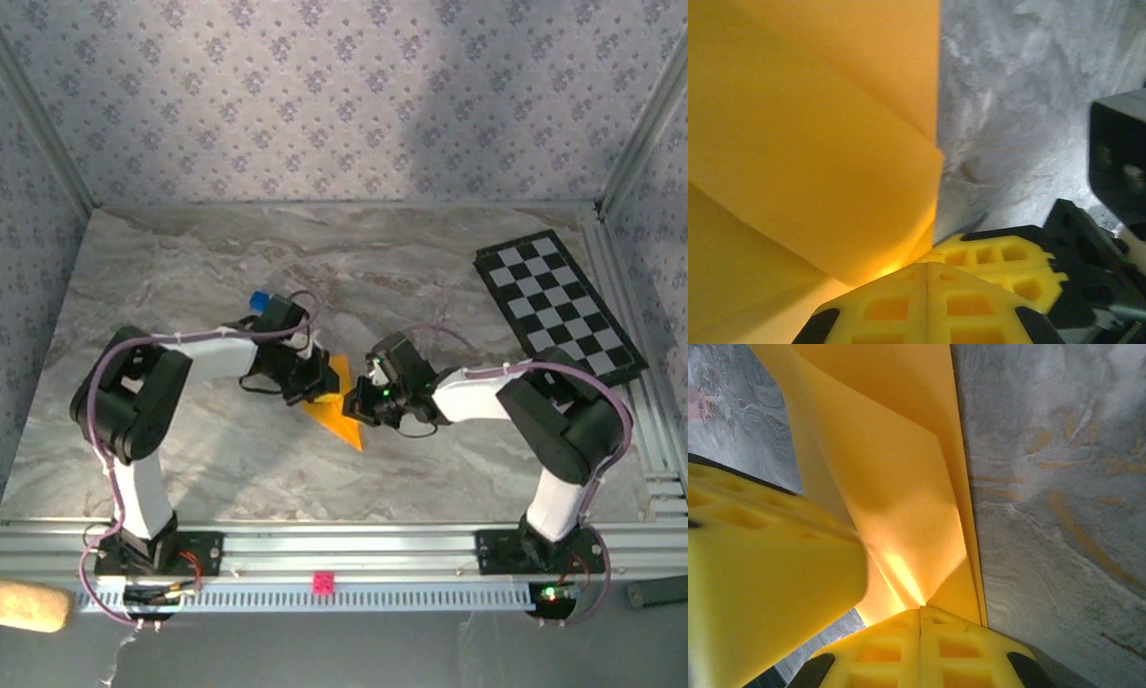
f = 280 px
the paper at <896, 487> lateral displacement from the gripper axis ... left: 0.008 m
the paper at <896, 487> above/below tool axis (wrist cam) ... up: 0.044 m
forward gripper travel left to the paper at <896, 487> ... 0.009 m
